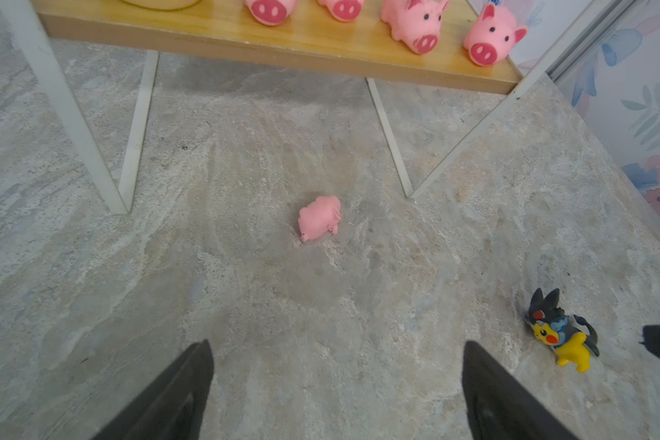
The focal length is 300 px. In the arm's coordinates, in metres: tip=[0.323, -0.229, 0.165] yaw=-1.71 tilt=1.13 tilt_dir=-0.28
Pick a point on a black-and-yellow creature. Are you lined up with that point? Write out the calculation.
Black-and-yellow creature: at (563, 330)
Spot straight below the gripper: (275, 390)
Error right in the image ≈ 0.250 m
Error up in the image ≈ 0.045 m
Image right, in the arm's axes = (cos(yaw), sin(yaw)) = (cos(-1.71), sin(-1.71)) = (-0.139, -0.990)
Image up, in the arm's axes = (-sin(yaw), cos(yaw)) = (0.990, -0.139)
Move = error right × image right + error up × image up = 0.250 × (-0.139, -0.990) + 0.045 × (0.990, -0.139) = (0.010, -0.254) m
Goal = tip + move = (0.323, -0.229) + (0.010, -0.254) = (0.333, -0.483) m
Length of the move = √(0.010² + (-0.254)²) = 0.254 m
Lined up (within 0.02 m)? 0.254 ≥ 0.02, so no
